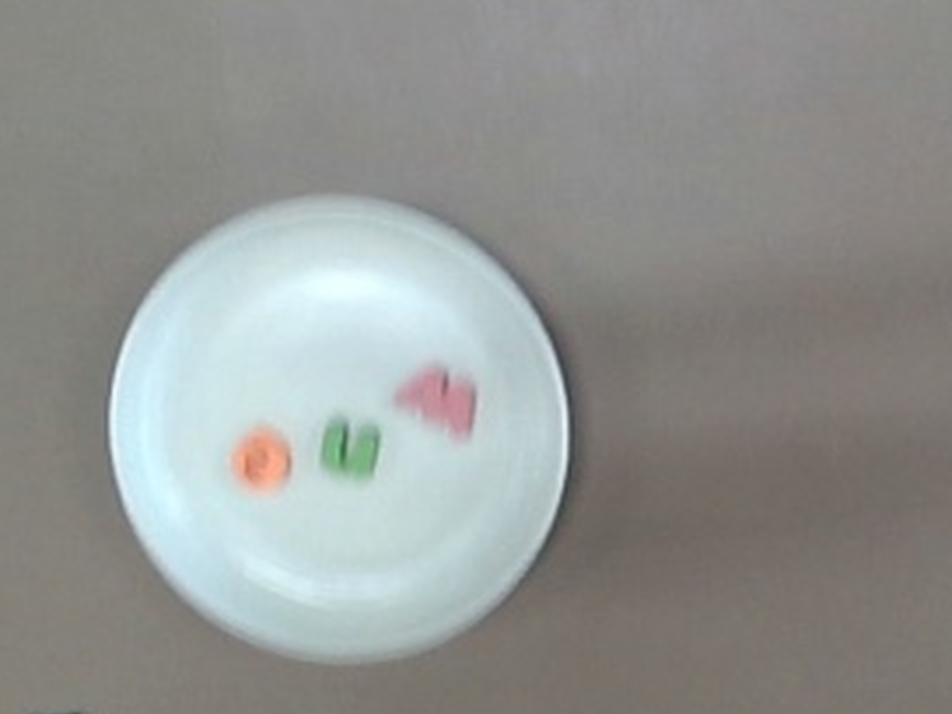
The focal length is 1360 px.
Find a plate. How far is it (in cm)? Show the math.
Position in the image: (341, 397)
Edge pixels: (339, 197), (339, 659)
Apparent size = 659 - 197 = 462 px
Real size ≈ 20.4 cm
Distance from the camera = focal length · real size / apparent size = 1360 · 20.4 / 462 = 60.1 cm
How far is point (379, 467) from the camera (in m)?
0.598
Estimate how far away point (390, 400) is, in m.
0.595
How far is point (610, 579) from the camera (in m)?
0.601
